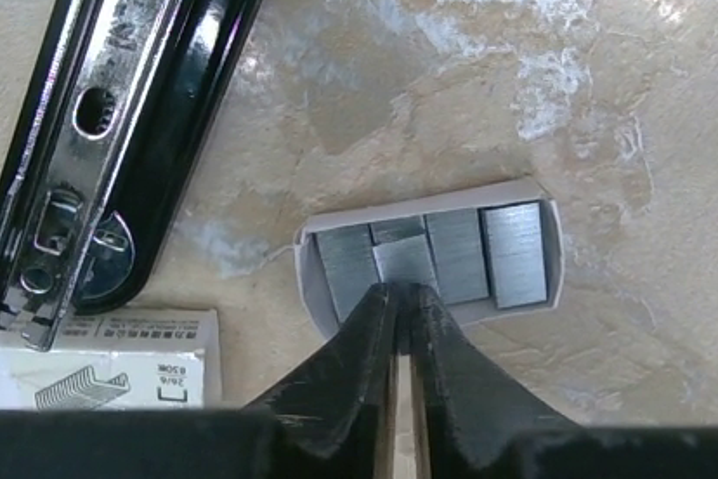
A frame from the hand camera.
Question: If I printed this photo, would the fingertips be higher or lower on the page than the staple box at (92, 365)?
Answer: Higher

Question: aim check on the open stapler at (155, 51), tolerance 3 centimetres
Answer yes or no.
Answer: No

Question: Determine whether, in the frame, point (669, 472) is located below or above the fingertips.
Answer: Below

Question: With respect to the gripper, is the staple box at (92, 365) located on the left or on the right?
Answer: Left

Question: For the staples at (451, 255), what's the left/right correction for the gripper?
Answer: 11 millimetres right

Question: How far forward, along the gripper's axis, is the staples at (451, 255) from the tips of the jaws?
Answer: About 14 millimetres

